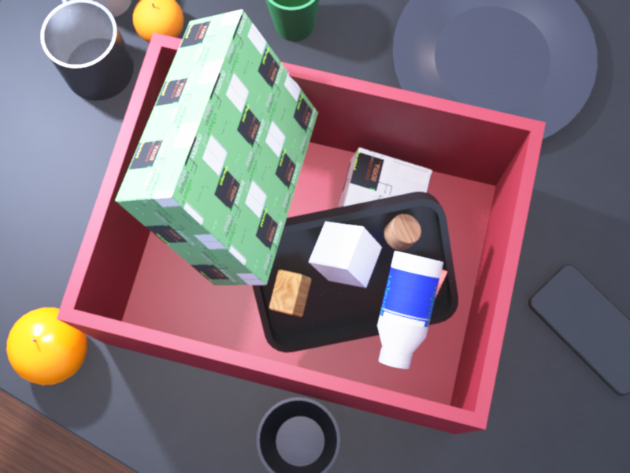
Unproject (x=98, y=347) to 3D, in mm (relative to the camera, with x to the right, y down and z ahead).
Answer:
(-242, 124, 912)

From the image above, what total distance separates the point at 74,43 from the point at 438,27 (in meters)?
0.446

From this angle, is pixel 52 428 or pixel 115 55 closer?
pixel 115 55

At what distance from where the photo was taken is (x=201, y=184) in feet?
2.253

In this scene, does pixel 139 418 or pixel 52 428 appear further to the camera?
pixel 52 428

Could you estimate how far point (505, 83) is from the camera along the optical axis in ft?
3.234

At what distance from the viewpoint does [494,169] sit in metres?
0.908

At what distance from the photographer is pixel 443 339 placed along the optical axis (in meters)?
0.907

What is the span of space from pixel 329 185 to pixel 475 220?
0.173 meters

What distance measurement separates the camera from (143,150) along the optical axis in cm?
70.5

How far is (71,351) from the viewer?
0.850 metres

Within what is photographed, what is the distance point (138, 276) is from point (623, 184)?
0.572 metres

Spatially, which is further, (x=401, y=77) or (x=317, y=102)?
(x=401, y=77)

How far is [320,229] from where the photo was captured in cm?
83.0

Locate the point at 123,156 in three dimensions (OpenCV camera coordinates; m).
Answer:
(-0.185, -0.077, 0.789)

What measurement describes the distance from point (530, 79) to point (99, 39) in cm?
52.9

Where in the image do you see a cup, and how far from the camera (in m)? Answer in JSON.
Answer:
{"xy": [298, 437], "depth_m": 0.880}

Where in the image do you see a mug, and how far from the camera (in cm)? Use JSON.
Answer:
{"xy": [85, 42], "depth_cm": 100.5}

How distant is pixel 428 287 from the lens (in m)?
0.756
